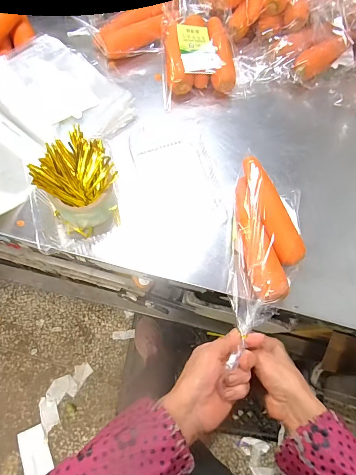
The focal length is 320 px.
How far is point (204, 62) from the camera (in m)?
0.57
